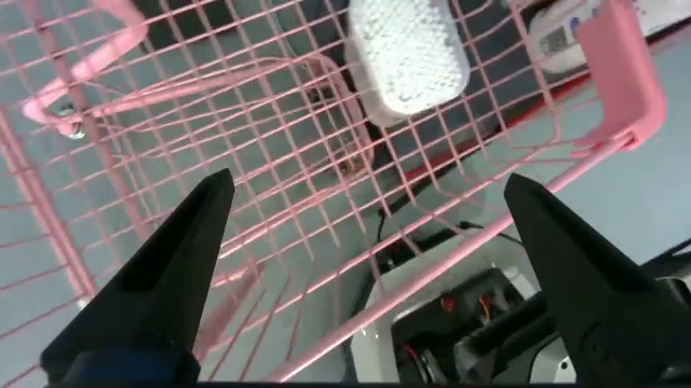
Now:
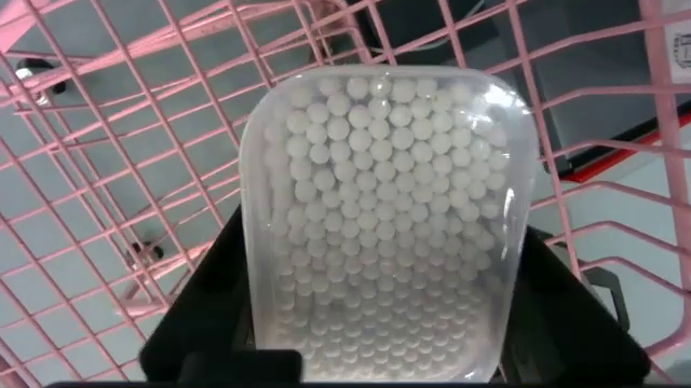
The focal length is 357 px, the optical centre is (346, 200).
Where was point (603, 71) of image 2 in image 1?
[513, 58]
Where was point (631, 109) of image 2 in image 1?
[533, 79]
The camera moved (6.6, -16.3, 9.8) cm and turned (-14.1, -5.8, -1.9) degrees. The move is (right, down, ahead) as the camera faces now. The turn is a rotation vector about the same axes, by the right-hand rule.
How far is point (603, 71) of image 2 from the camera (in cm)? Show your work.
Match in image 1: (513, 58)
Lens distortion: small
Without the rotation = (513, 58) rotated by (14.1, 5.8, 1.9) degrees = (597, -63)
Parallax in y = -63 - 71 = -134 px
Pixels from centre = -63 - 200 = -263 px
Depth = (focal length * move down - pixels from centre * move ahead) / parallax = (357 * (-16.3) - (-263) * 9.8) / (-134) = (-5819.1 - (-2577.4)) / (-134) = -3241.7 / (-134) = 24.2 cm
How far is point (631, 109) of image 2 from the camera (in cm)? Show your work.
Match in image 1: (533, 79)
Lens distortion: small
Without the rotation = (533, 79) rotated by (14.1, 5.8, 1.9) degrees = (617, -35)
Parallax in y = -35 - 109 = -144 px
Pixels from centre = -35 - 200 = -235 px
Depth = (focal length * move down - pixels from centre * move ahead) / parallax = (357 * (-16.3) - (-235) * 9.8) / (-144) = (-5819.1 - (-2303)) / (-144) = -3516.1 / (-144) = 24.4 cm
